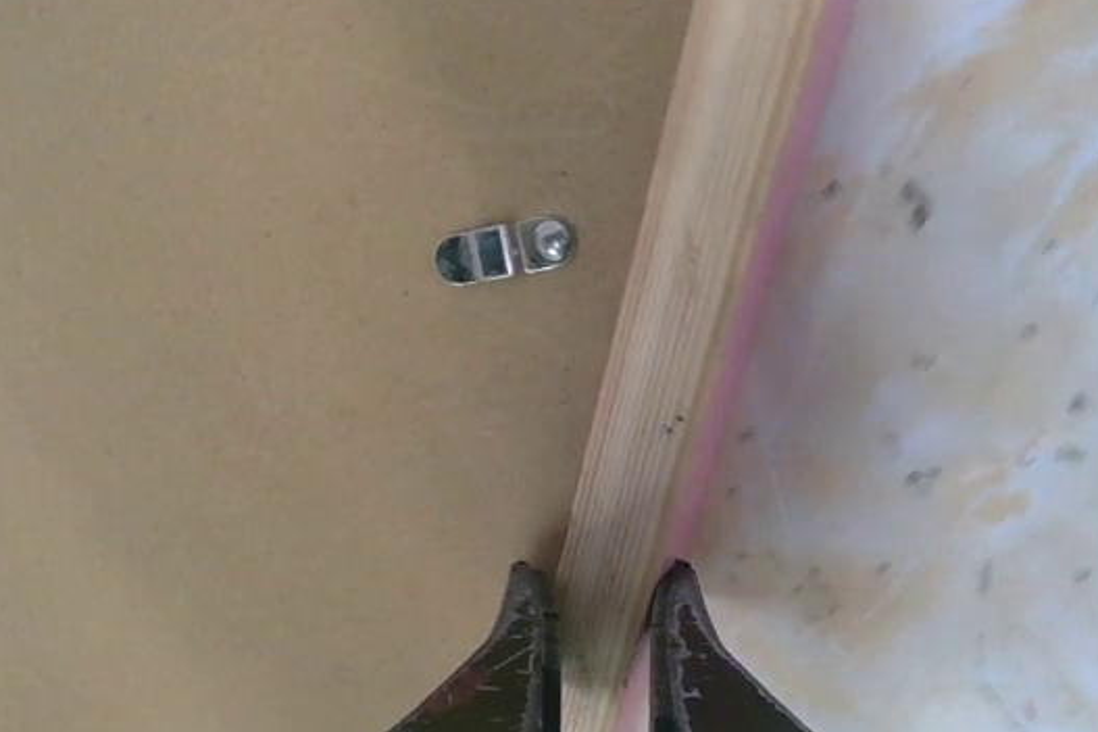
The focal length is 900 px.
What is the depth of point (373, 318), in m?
0.157
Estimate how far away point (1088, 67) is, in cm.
11.2
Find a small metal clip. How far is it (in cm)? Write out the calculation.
Location: (484, 255)
Edge pixels: (435, 262), (573, 238)
Apparent size = √((573 - 435)² + (262 - 238)²) = 140 px
True size ≈ 2.3 cm
Depth = focal length × true size / apparent size = 900 × 2.3 / 140 = 14.8 cm
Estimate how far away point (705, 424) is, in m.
0.137
